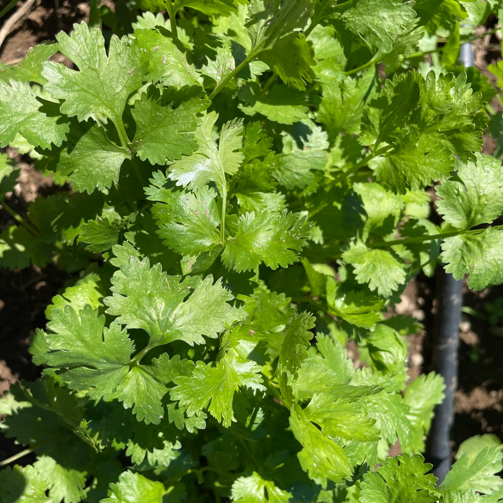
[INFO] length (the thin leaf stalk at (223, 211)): 37 mm
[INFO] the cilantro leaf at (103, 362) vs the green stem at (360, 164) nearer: the cilantro leaf
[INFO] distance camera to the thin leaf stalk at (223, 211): 340 mm
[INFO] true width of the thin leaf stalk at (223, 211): 2 mm
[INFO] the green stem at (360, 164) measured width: 3 mm
